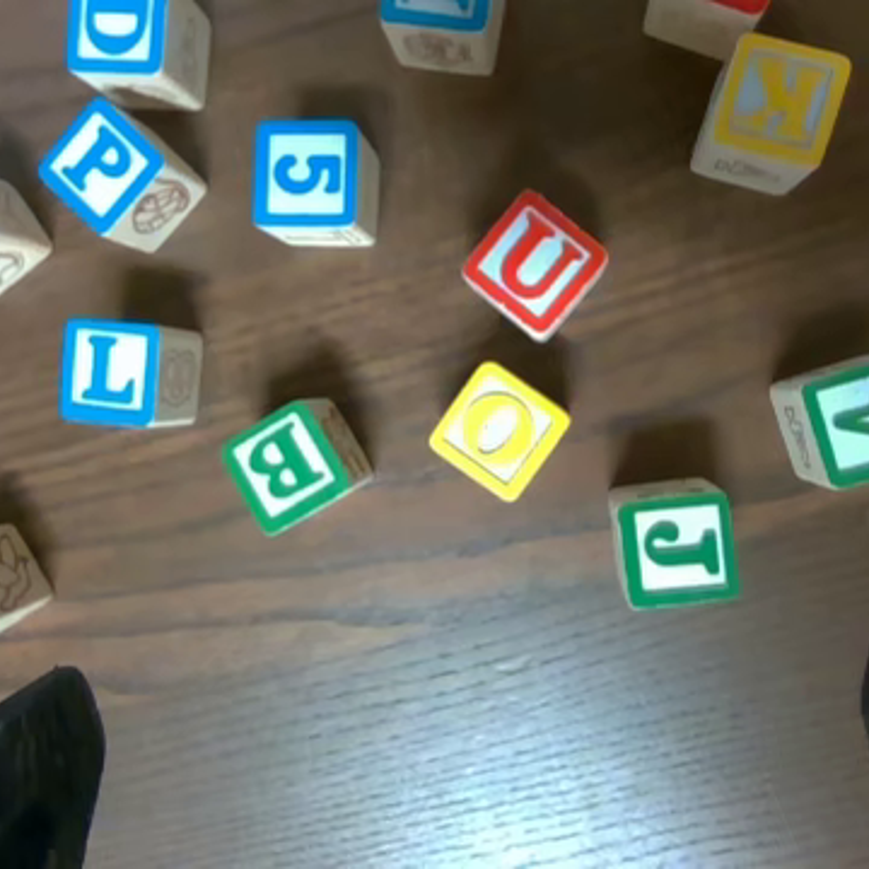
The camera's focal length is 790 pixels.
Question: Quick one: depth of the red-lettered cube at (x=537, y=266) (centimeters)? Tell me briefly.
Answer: From the lens, the red-lettered cube at (x=537, y=266) is about 21.7 centimeters away.

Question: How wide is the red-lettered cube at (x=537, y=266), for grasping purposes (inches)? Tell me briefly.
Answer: The red-lettered cube at (x=537, y=266) has a width of 1.2 inches.

